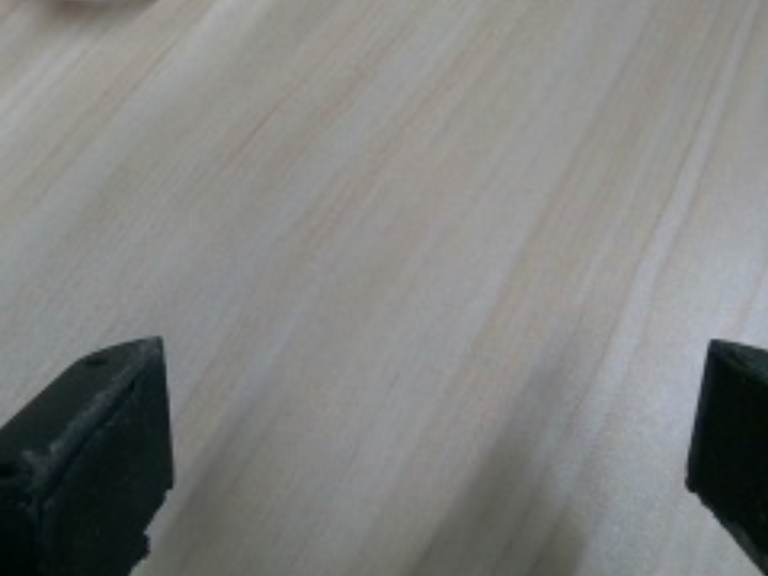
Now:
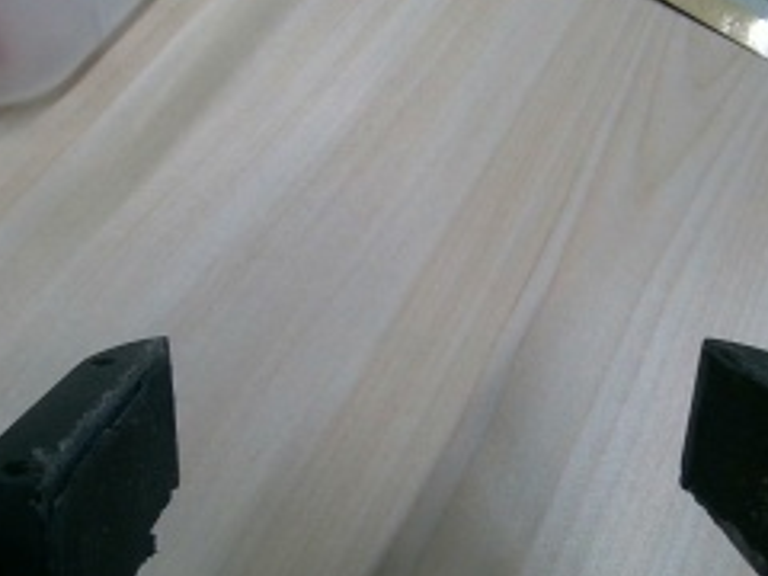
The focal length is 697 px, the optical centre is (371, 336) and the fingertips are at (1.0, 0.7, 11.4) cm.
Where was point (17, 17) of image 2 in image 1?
out of view
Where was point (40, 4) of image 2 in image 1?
out of view
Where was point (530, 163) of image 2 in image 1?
[663, 76]
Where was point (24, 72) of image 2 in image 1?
out of view
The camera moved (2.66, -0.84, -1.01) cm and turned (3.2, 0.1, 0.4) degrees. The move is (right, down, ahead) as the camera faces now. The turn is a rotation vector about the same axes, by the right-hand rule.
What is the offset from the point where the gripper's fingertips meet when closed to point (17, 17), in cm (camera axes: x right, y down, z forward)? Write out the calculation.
Match in image 1: out of view, so can't triangulate
Depth: about 13.0 cm
Right of the camera = (x - centre x) * depth / focal length = (17 - 371) * 13.0 / 697 = -6.6 cm
Down from the camera = (y - centre y) * depth / focal length = (17 - 336) * 13.0 / 697 = -5.9 cm
Offset = (right, down, depth) - fingertips = (-6.6, -5.9, 13.0) - (1.0, 0.7, 11.4) = (-7.6, -6.6, 1.6) cm
Would the fingertips close on that exact spot? no
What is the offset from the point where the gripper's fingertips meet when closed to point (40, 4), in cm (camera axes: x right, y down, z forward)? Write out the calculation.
Match in image 1: out of view, so can't triangulate
Depth: about 13.3 cm
Right of the camera = (x - centre x) * depth / focal length = (40 - 371) * 13.3 / 697 = -6.3 cm
Down from the camera = (y - centre y) * depth / focal length = (4 - 336) * 13.3 / 697 = -6.3 cm
Offset = (right, down, depth) - fingertips = (-6.3, -6.3, 13.3) - (1.0, 0.7, 11.4) = (-7.3, -7.0, 1.9) cm
Would the fingertips close on that exact spot? no
